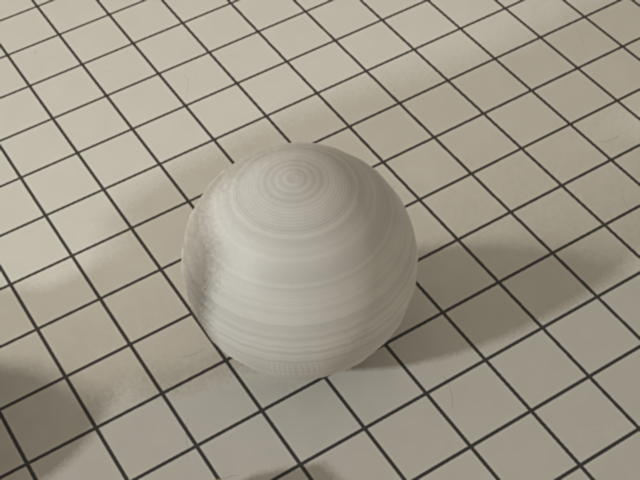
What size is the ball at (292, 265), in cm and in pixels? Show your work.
Real size ≈ 6.5 cm
Edges: (202, 326), (398, 195)
Apparent size = √((398 - 202)² + (326 - 195)²) = 236 px
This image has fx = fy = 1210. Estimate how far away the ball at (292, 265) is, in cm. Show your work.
Depth = focal length × real size / apparent size = 1210 × 6.5 / 236 = 33.3 cm
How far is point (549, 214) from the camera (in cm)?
39.6
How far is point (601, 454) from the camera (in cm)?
33.6
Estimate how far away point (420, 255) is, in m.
0.386
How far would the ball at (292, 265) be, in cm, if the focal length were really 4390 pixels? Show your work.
Depth = focal length × real size / apparent size = 4390 × 6.5 / 236 = 120.9 cm
